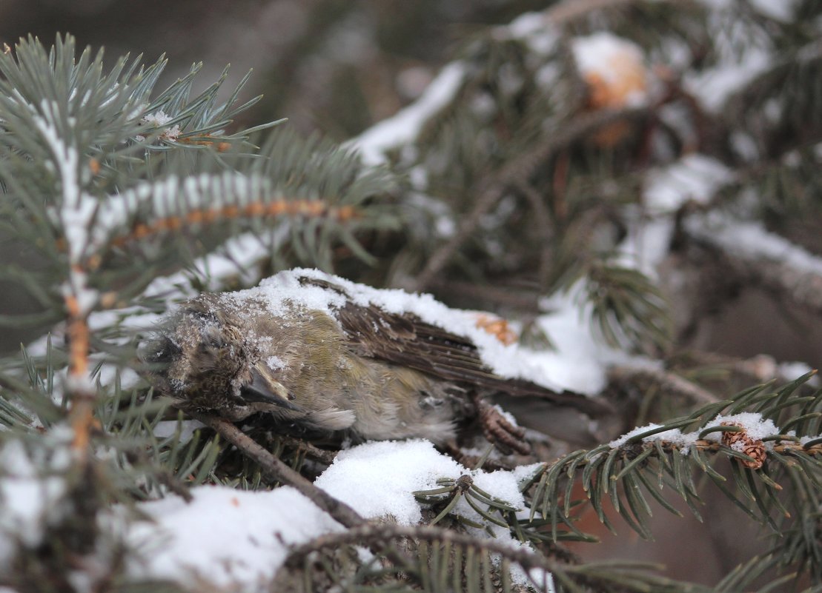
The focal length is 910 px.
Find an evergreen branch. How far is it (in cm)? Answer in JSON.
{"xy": [514, 178], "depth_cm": 34.8}
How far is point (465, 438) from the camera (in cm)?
27.1
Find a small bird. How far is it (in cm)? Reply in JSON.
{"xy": [336, 361], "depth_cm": 25.3}
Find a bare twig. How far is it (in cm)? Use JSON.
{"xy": [281, 471], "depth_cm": 20.7}
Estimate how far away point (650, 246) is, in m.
0.361
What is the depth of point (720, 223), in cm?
35.6
